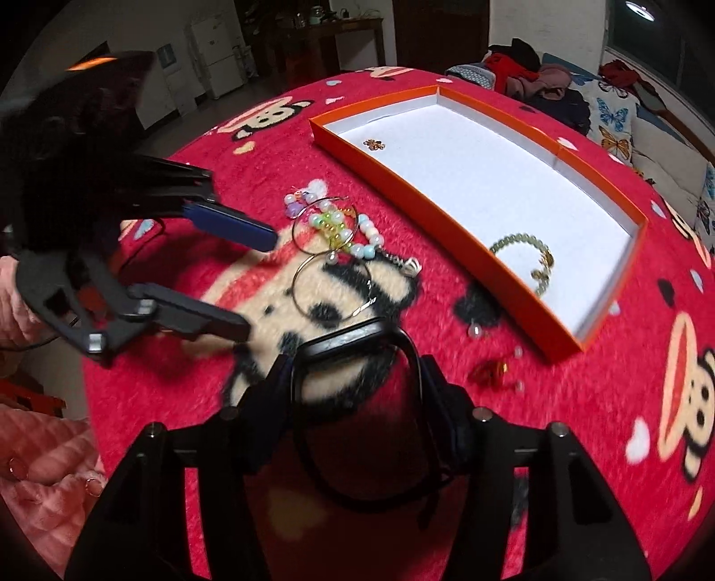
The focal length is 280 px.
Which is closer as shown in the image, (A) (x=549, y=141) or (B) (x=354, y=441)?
(B) (x=354, y=441)

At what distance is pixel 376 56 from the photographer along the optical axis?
1881 millimetres

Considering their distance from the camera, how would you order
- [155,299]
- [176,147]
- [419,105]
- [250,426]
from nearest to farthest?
[250,426]
[155,299]
[419,105]
[176,147]

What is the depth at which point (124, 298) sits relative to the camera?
0.274 feet

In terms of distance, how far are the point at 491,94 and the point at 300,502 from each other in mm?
566

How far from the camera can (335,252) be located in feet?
0.595

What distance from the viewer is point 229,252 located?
0.637 feet

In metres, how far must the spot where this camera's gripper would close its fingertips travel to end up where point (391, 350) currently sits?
0.022

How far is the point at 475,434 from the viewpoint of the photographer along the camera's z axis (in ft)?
0.224

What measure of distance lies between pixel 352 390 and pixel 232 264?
0.412ft

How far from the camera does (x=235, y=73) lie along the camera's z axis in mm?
2870

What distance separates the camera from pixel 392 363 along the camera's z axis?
0.139 metres

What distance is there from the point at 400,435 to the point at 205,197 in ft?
0.553

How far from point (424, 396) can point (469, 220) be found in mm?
138

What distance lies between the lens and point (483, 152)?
0.229m

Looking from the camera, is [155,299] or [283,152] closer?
[155,299]

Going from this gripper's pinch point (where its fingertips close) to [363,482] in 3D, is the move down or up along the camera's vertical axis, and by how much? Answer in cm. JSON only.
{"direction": "down", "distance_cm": 5.5}

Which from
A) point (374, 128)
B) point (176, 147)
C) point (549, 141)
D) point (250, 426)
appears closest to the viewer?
point (250, 426)

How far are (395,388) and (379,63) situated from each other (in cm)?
286.8

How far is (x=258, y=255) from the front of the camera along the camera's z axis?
0.618ft

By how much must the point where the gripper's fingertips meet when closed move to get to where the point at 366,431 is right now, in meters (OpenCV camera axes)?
(0.003, 0.032, -0.007)

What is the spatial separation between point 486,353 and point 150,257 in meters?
0.291

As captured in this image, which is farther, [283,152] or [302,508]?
[283,152]

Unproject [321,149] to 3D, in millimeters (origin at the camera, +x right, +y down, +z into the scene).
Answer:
(-38, -149, 258)

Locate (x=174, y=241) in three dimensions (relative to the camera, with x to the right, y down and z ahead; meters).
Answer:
(-0.174, -0.048, 0.215)

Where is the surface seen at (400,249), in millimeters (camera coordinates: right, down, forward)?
(28, -28, 178)

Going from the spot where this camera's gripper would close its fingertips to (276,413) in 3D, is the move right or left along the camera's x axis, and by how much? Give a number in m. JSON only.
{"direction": "left", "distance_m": 0.030}
